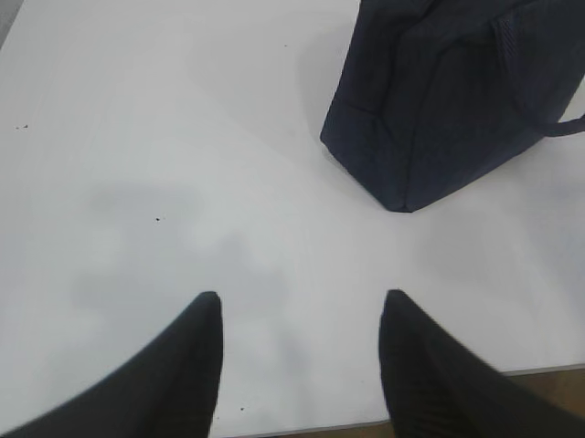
Which is the more distant of the surface at (x=35, y=240) and the lunch bag @ (x=448, y=101)?
Answer: The surface at (x=35, y=240).
How far away does the surface at (x=13, y=246) sit from the point where this was shot? I need it in cm.
Answer: About 41.2 centimeters.
Estimate the camera's range to the surface at (x=455, y=245). I need it in cm.
Answer: About 41.5 centimeters.
quick q: the surface at (x=148, y=132) farther from cam than the surface at (x=368, y=273)? (Y/N)
Answer: Y.
what depth is the surface at (x=324, y=264) at
I need it in cm.
Answer: About 40.4 centimeters.
What's the as-the-crow-flies distance from the lunch bag @ (x=448, y=101) to the surface at (x=13, y=246)? I need it in cm.
Answer: About 39.5 centimeters.
